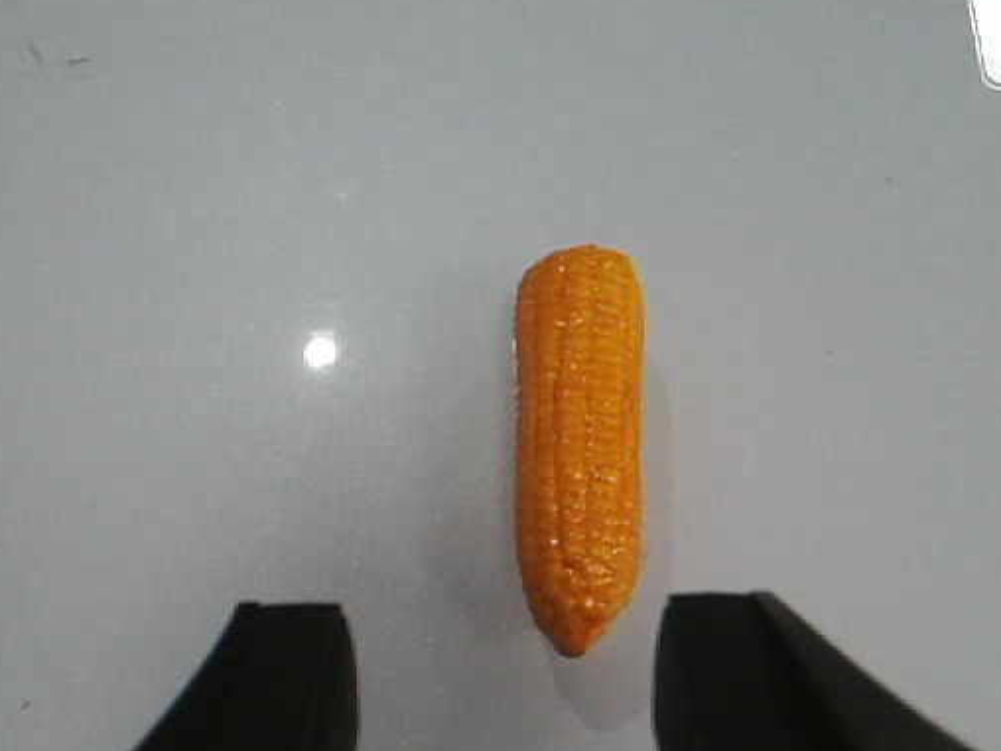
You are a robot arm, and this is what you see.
How wide is the corn at (580, 302), so I know how far to open the claw in cm? 3.8
Length of the corn at (580, 302) (longest side) in cm? 13.3
Estimate the distance from the camera to the corn at (580, 302). Use cm. 31.4
